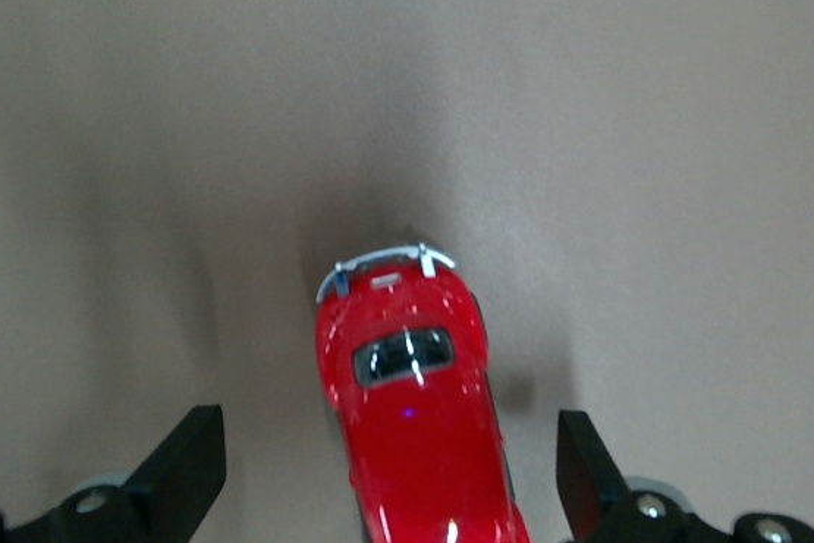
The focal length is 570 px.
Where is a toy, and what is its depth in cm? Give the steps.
Position in the image: (402, 344)
Endpoints: (343, 433), (492, 401)
Apparent size = √((492 - 343)² + (433 - 401)²) = 152 px
Physical size ≈ 3.8 cm
Distance = focal length × physical size / apparent size = 570 × 3.8 / 152 = 14.2 cm
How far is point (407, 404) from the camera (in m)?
0.14
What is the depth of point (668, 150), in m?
0.18
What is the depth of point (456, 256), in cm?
17.0
